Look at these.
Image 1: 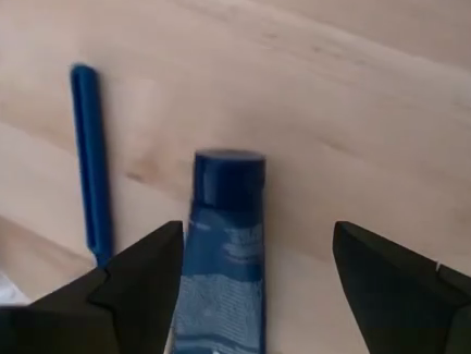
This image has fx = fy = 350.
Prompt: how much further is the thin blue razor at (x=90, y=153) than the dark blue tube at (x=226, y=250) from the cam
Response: 0.023 meters

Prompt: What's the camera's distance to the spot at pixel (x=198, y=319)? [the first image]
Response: 0.148 meters

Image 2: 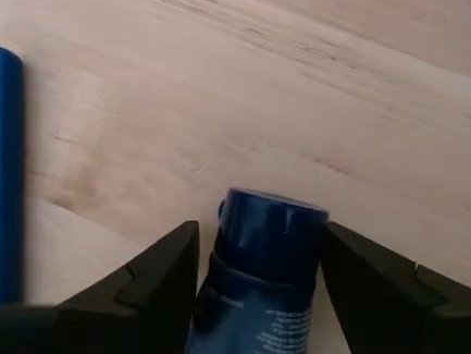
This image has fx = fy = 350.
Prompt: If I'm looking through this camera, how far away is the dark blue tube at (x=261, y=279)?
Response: 0.091 meters

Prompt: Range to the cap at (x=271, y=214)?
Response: 0.092 meters

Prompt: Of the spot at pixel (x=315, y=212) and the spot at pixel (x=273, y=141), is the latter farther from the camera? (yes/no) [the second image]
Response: Yes

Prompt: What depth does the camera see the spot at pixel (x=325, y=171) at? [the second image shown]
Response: 0.116 meters

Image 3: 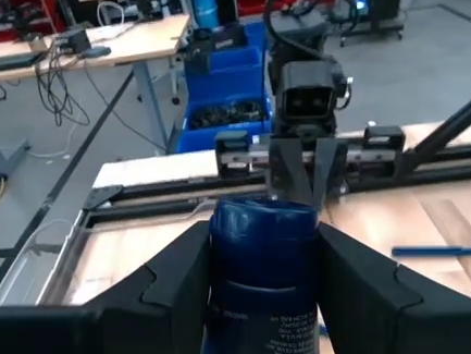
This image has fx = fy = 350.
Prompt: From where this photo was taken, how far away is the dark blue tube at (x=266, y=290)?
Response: 0.088 meters

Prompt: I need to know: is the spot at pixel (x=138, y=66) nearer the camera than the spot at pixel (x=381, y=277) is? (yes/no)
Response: No

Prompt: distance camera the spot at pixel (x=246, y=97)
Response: 2.409 meters

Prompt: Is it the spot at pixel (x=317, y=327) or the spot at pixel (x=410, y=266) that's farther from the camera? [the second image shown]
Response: The spot at pixel (x=317, y=327)

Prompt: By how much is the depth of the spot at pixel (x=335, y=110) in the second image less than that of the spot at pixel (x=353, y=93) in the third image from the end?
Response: 0.028 meters

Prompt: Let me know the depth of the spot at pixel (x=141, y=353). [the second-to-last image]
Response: 0.058 meters

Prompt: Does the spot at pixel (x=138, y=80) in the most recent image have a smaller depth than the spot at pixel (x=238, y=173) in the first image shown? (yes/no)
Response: No

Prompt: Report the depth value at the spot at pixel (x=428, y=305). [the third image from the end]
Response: 0.065 meters

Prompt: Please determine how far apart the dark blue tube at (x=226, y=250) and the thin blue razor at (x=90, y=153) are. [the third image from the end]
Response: 0.078 meters

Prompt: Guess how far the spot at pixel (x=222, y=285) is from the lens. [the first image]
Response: 0.142 meters

